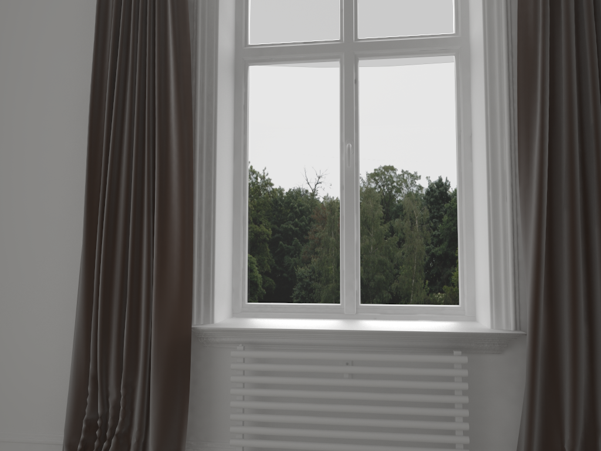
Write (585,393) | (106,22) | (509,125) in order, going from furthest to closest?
(106,22)
(509,125)
(585,393)

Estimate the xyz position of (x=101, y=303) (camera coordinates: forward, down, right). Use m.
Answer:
(2.05, 0.31, -0.79)

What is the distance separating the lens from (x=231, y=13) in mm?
2489

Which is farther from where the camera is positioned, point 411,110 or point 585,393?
point 411,110

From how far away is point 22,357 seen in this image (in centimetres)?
224

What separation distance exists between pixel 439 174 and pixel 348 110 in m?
0.52

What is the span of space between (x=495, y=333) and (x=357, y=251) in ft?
2.42

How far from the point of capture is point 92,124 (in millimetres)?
2147

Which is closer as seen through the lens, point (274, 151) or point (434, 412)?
point (434, 412)

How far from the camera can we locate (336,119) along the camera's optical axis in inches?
98.4

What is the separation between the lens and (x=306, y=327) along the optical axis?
2037mm

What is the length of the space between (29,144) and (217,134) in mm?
850

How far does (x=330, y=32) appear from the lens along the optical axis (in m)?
2.54

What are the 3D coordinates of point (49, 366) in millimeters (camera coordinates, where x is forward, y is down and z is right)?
(2222, 603, -1071)

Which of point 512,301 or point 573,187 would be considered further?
point 512,301

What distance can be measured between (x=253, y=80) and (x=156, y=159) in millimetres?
748

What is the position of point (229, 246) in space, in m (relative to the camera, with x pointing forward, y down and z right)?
(2.41, 0.10, -0.33)

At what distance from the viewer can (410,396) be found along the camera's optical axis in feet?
6.27

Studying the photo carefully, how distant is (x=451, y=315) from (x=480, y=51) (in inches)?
44.9

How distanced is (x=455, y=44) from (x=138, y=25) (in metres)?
1.42

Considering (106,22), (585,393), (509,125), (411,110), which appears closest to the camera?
(585,393)

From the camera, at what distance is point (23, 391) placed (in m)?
2.23

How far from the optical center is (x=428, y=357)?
191cm
